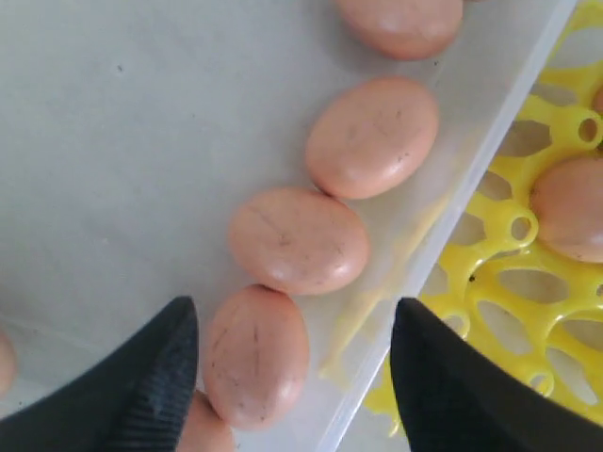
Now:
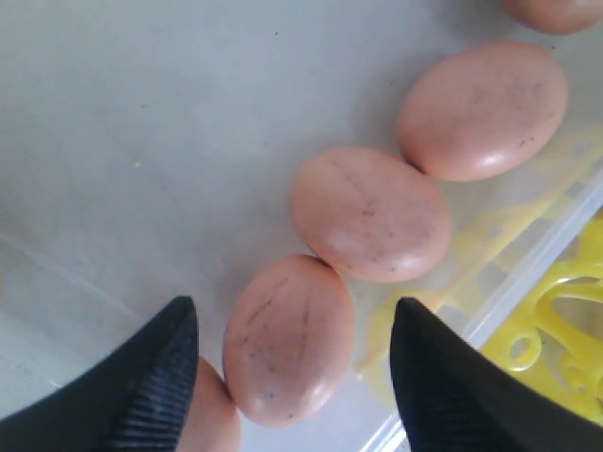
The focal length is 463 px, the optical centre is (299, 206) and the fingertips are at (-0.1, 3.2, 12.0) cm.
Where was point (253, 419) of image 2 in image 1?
[234, 425]
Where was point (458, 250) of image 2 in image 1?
[391, 249]
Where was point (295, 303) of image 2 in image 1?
[246, 327]
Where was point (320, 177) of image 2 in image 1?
[244, 222]
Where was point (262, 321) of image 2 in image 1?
[223, 347]
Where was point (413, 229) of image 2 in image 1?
[325, 247]
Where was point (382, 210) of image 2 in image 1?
[296, 238]
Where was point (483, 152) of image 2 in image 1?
[370, 173]
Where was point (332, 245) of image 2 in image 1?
[265, 274]
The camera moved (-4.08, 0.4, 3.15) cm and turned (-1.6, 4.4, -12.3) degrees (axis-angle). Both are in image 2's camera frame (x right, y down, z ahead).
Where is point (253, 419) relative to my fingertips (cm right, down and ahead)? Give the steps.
Match in image 1: (234, 425)
Lens distortion: small
Without the rotation = (234, 425) rotated by (1.6, -4.4, 12.3) degrees = (154, 390)
Parallax in x = 154 - 253 = -99 px
Pixels from centre = 154 - 299 = -145 px
Depth = (focal length * move right - pixels from centre * move ahead) / parallax = (463 * (-4.08) - (-145) * 3.15) / (-99) = (-1889.04 - (-456.75)) / (-99) = -1432.29 / (-99) = 14.5 cm
Right of the camera = (x - centre x) * depth / focal length = (253 - 299) * 14.5 / 463 = -1.4 cm
Down from the camera = (y - centre y) * depth / focal length = (419 - 206) * 14.5 / 463 = 6.7 cm
From the fingertips = (right, down, depth) - fingertips = (-1.4, 6.7, 14.5) - (-0.1, 3.2, 12.0) = (-1.3, 3.5, 2.5) cm
Between the fingers? no
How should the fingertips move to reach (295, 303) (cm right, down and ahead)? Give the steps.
Match in image 1: (246, 327)
Lens distortion: small
Without the rotation = (246, 327) rotated by (1.6, -4.4, 12.3) degrees = (187, 297)
Parallax in x = 187 - 295 = -108 px
Pixels from centre = 187 - 299 = -112 px
Depth = (focal length * move right - pixels from centre * move ahead) / parallax = (463 * (-4.08) - (-112) * 3.15) / (-108) = (-1889.04 - (-352.8)) / (-108) = -1536.24 / (-108) = 14.2 cm
Right of the camera = (x - centre x) * depth / focal length = (295 - 299) * 14.2 / 463 = -0.1 cm
Down from the camera = (y - centre y) * depth / focal length = (303 - 206) * 14.2 / 463 = 3.0 cm
From the fingertips = (right, down, depth) - fingertips = (-0.1, 3.0, 14.2) - (-0.1, 3.2, 12.0) = (0.0, -0.2, 2.2) cm
Between the fingers? no
